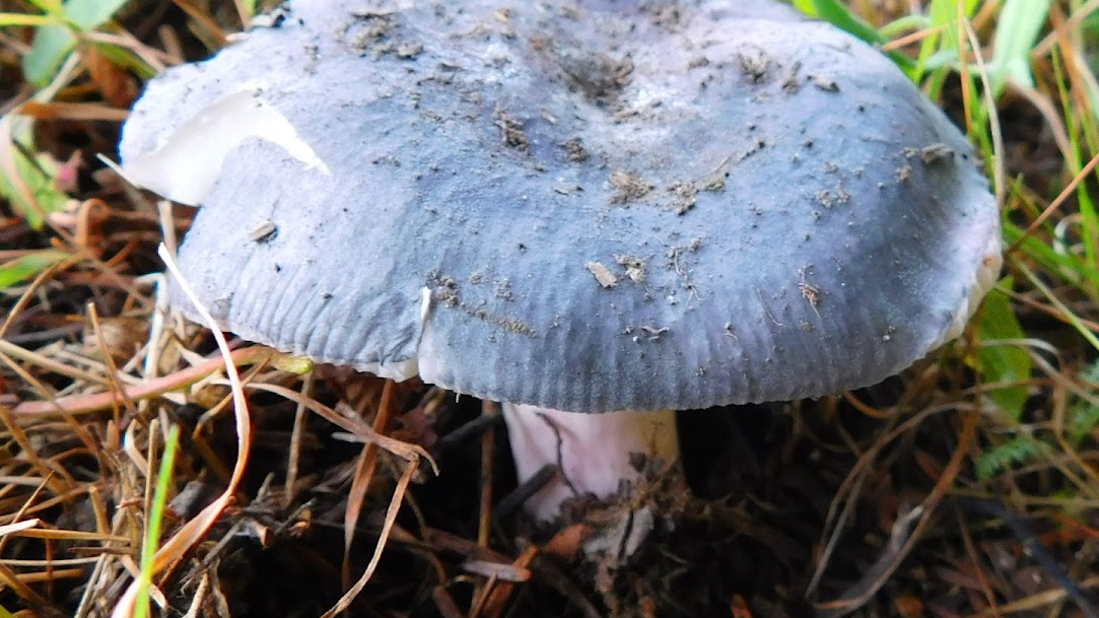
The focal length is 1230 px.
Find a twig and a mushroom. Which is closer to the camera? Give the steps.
Twig: at (1072, 593), depth ≈ 14.5 cm
Mushroom: at (571, 197), depth ≈ 11.9 cm
Depths: 11.9 < 14.5
Closer to the camera: mushroom
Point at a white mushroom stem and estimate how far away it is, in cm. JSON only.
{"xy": [586, 451], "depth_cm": 14.1}
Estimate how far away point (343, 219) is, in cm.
11.4
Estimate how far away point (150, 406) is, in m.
0.13
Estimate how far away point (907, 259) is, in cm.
12.2
